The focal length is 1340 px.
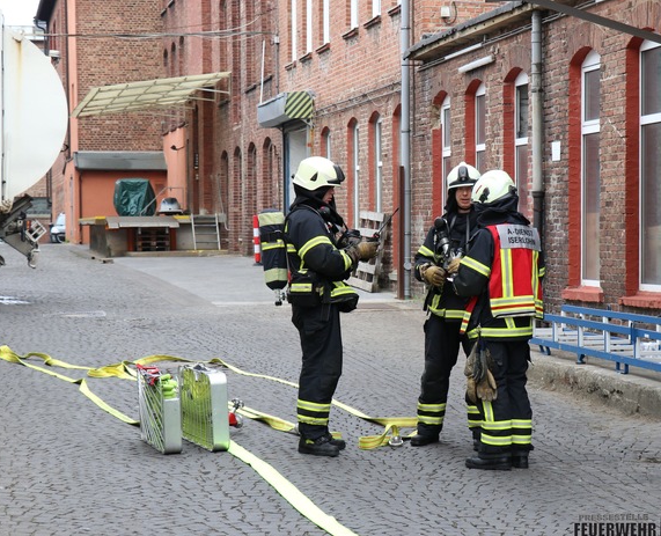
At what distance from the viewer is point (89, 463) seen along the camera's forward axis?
8.17m

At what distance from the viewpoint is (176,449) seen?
8.41 meters

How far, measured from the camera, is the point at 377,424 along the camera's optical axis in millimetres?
9574

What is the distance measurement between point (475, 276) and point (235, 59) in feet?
106

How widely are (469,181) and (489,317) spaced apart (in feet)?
3.19

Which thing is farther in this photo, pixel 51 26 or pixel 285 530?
pixel 51 26

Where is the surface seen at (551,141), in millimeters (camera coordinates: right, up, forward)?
(2652, 1514, 16089)

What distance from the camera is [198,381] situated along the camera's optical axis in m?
8.47

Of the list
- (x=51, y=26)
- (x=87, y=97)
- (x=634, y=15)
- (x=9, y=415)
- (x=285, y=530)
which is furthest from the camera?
(x=51, y=26)

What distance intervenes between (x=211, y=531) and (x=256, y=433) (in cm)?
284

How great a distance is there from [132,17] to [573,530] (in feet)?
166

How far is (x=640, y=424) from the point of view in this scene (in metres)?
9.88

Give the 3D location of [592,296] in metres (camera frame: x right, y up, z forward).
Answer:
(2.88, -0.32, 14.78)

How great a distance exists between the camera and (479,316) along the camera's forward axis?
8.25 metres

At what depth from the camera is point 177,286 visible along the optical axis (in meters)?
25.0

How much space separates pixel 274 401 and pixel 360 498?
3.67 meters

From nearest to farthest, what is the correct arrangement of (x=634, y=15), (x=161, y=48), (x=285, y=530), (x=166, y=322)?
(x=285, y=530) → (x=634, y=15) → (x=166, y=322) → (x=161, y=48)

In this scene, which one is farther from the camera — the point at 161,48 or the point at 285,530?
the point at 161,48

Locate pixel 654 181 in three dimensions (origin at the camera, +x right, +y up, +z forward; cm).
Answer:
(334, 90, 1384)

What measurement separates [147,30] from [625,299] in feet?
143

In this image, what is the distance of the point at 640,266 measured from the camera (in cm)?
1414

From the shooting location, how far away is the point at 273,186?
35005mm

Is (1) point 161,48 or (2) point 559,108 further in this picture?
(1) point 161,48
